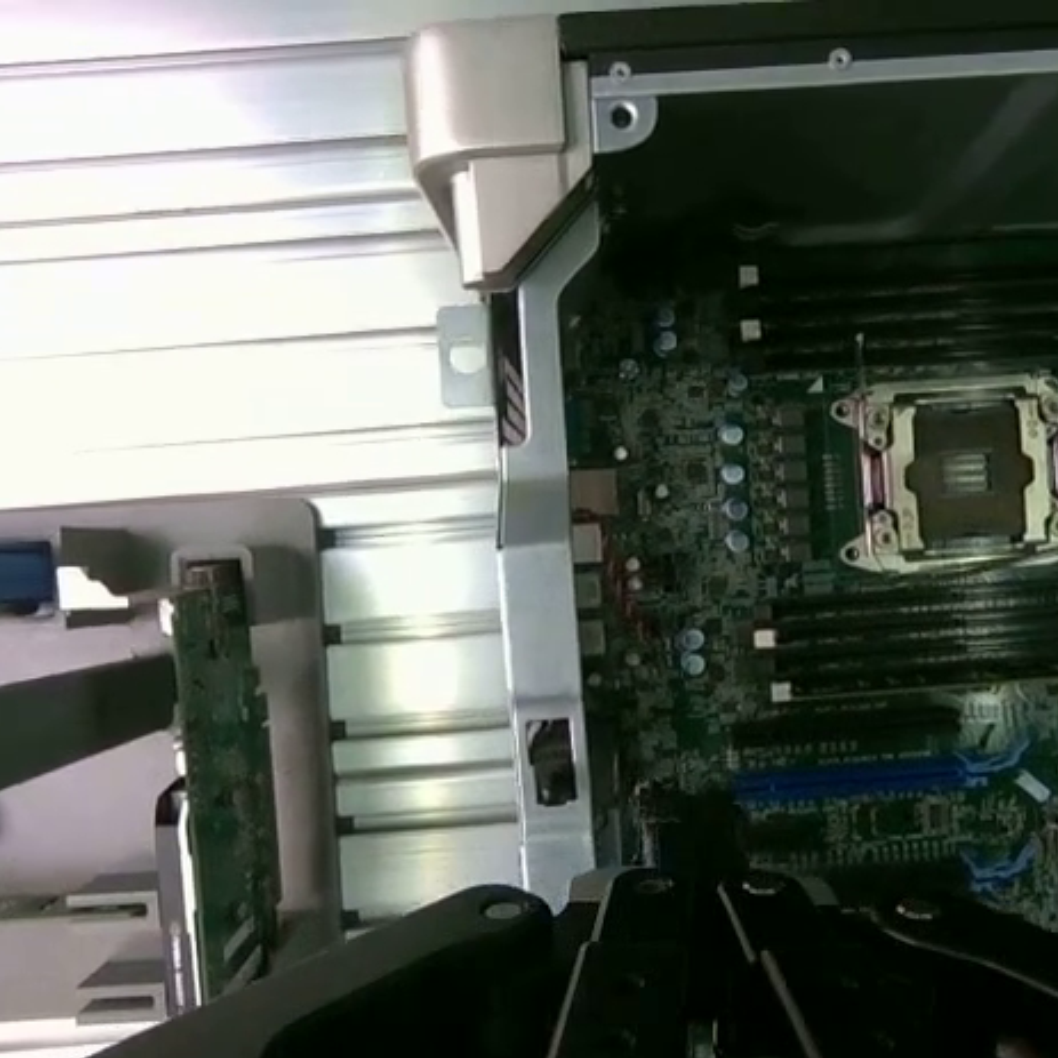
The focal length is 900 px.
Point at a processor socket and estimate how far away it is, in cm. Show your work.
Pixel: (963, 455)
Opposite edges: (958, 377), (970, 566)
Size in pixels = sqrt((970 - 958)^2 + (566 - 377)^2) = 189 px
Actual size ≈ 7.4 cm
Distance = focal length * actual size / size in pixels = 900 * 7.4 / 189 = 35.2 cm
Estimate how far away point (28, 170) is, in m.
0.365
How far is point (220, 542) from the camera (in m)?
0.364
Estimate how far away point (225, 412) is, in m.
0.367
